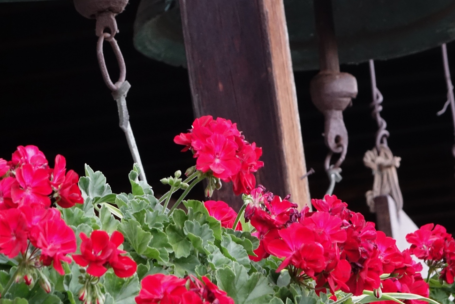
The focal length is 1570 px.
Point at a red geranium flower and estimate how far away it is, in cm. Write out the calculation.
Location: (104, 254)
Edge pixels: (81, 245), (135, 268)
Size in the image = sqrt((135 - 81)^2 + (268 - 245)^2) = 59 px
Physical size: about 6.5 cm
Depth = focal length * physical size / size in the image = 1570 * 6.5 / 59 = 173.0 cm
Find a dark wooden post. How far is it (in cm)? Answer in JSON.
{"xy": [246, 68], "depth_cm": 274.5}
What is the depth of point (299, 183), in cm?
273.5
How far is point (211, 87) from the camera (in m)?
2.77
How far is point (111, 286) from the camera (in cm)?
187.6
